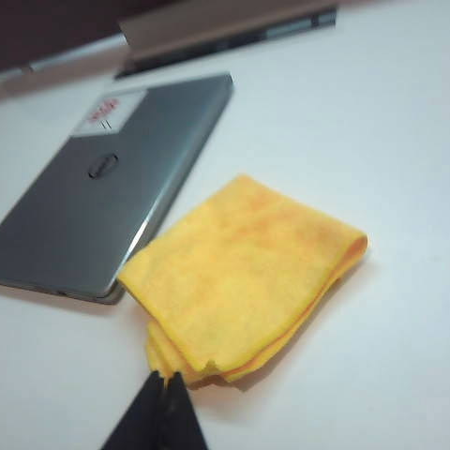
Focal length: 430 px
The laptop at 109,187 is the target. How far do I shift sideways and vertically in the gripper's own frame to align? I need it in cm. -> 11 cm left and 13 cm down
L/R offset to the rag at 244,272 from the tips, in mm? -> 33 mm right
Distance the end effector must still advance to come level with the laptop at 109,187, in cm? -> about 36 cm
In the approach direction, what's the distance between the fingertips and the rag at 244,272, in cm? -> about 20 cm
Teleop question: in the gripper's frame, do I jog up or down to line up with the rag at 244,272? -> down
